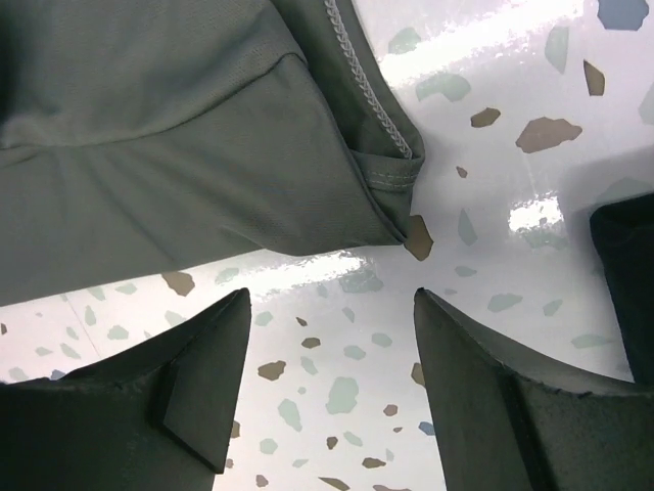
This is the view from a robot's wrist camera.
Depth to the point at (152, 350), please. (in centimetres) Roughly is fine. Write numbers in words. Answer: nine centimetres
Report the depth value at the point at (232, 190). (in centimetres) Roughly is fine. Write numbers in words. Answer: nineteen centimetres
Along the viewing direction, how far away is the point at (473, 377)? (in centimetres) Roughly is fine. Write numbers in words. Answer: nine centimetres
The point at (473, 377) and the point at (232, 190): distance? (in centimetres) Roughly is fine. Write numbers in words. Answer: fourteen centimetres
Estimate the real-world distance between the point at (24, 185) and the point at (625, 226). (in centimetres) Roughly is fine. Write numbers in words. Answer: twenty-nine centimetres
